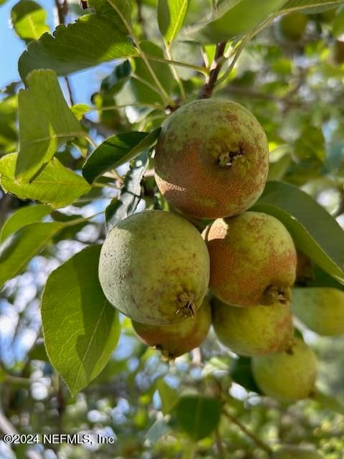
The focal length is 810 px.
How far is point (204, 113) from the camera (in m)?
0.443
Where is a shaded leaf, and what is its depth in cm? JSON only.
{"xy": [78, 320], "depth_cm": 50.3}
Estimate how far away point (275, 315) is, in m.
0.520
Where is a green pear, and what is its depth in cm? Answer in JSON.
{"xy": [212, 159], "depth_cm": 43.6}
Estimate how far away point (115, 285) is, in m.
0.437
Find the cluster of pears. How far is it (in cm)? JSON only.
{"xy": [213, 258], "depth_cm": 47.6}
